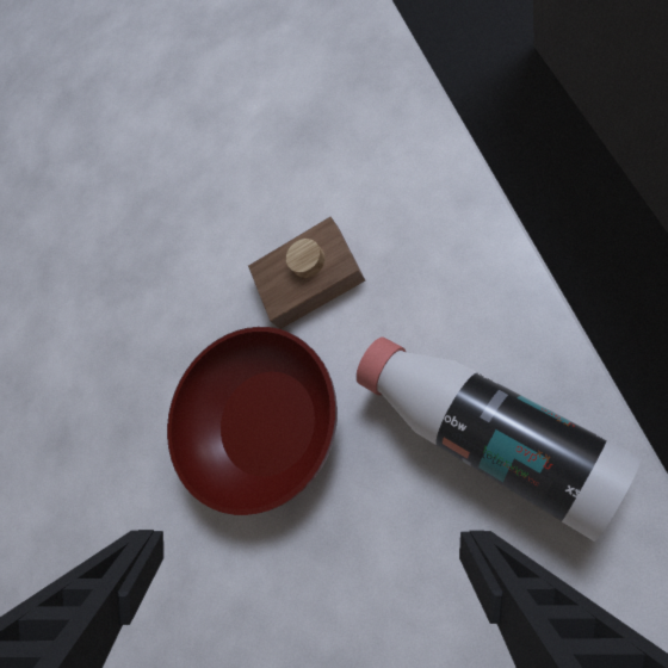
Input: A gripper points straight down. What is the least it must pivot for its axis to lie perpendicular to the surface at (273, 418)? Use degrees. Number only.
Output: 0
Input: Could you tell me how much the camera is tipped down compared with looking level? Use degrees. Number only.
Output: 63
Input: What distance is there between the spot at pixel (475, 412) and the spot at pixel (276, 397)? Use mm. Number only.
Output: 132
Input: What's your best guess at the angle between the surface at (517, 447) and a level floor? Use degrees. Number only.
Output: 10
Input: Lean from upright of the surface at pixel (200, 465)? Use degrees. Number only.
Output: 40
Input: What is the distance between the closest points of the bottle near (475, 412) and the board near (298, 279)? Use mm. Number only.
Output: 50
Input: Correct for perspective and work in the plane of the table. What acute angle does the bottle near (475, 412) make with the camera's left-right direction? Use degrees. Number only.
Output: 34
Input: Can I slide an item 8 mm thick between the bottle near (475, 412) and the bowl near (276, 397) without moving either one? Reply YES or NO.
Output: YES
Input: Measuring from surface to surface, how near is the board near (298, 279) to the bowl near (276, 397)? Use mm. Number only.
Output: 11
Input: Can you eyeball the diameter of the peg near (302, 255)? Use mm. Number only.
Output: 23
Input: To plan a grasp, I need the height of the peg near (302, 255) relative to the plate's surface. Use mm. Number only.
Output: 9
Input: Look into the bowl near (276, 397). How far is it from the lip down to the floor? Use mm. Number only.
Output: 25
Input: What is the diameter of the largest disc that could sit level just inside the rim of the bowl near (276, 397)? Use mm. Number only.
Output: 103
